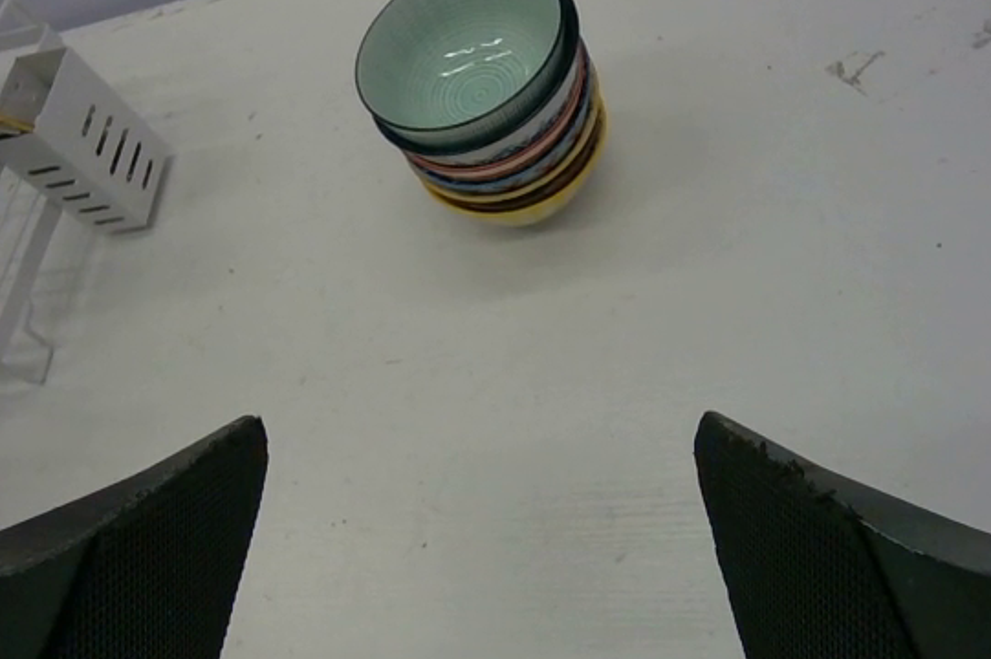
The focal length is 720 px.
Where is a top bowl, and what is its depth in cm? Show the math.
Location: (455, 68)
Opposite edges: (356, 76), (563, 29)
Size in pixels = sqrt((563 - 356)**2 + (76 - 29)**2) = 212 px
Real size ~ 10.9 cm
Depth = focal length * real size / size in pixels = 720 * 10.9 / 212 = 37.0 cm
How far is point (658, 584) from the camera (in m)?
0.352
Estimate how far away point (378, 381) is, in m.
0.448
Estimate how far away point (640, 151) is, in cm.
47.0
